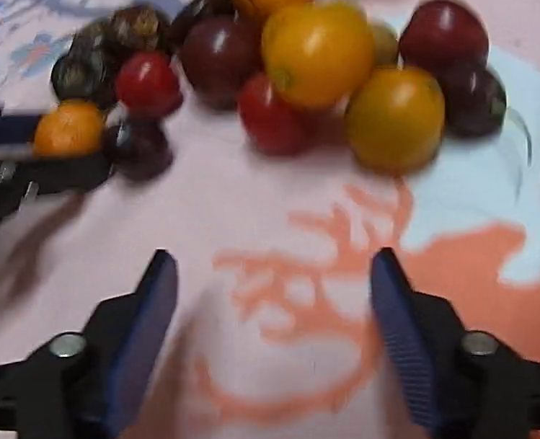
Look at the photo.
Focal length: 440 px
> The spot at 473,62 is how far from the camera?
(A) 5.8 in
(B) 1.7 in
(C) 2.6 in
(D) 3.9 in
A
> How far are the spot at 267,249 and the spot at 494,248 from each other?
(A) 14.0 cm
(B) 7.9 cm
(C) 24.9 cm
B
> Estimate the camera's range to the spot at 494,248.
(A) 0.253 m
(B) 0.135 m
B
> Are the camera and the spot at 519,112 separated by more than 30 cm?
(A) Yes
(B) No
B
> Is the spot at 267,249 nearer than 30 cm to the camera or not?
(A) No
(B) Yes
B
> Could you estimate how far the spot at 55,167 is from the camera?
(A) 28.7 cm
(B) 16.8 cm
B
